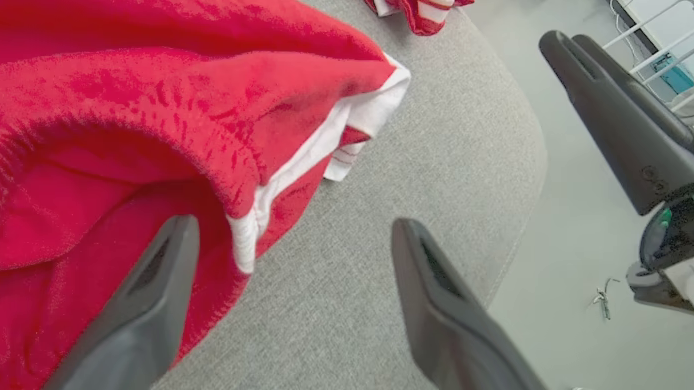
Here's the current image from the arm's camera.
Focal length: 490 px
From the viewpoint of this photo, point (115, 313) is 74mm away.
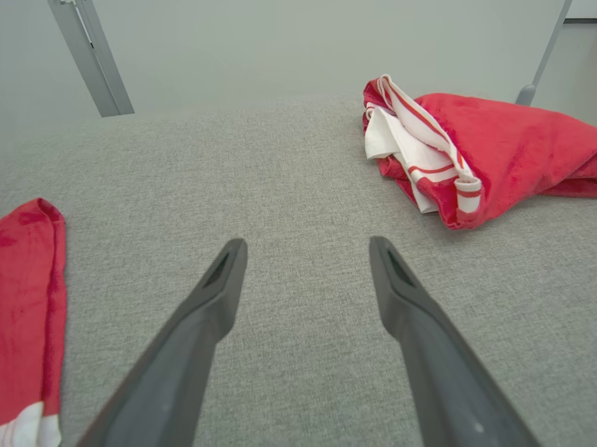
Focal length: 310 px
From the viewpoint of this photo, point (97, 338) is 152mm away.
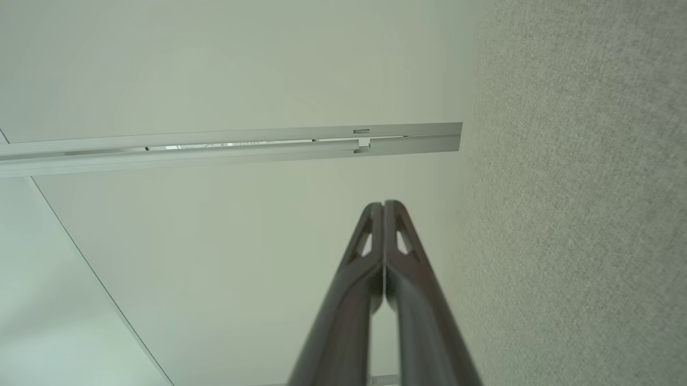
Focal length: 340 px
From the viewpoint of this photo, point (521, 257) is 242mm away.
